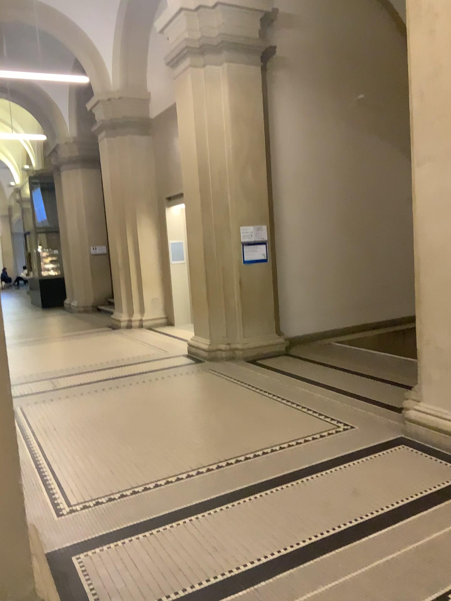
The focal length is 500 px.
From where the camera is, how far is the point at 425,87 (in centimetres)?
350

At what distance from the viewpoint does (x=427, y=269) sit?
11.8 ft

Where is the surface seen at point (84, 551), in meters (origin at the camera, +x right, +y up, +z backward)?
(-0.73, -1.35, -2.61)

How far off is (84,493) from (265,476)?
118cm

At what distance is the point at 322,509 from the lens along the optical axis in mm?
2859

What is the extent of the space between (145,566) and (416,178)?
3069 millimetres

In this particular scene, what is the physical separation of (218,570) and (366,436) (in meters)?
1.88

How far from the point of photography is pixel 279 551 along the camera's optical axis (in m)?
2.50

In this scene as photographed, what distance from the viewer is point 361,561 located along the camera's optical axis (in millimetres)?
2389

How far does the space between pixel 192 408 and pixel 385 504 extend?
2.23 metres

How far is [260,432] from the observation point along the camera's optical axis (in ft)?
13.5

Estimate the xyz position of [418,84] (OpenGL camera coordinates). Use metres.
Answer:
(1.38, 1.49, -3.57)

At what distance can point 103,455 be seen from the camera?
3.83 metres

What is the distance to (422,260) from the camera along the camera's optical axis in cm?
371

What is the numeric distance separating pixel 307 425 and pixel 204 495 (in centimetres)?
135

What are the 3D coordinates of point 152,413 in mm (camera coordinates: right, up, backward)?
(-670, -1113, -4672)

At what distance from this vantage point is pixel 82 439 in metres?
4.17
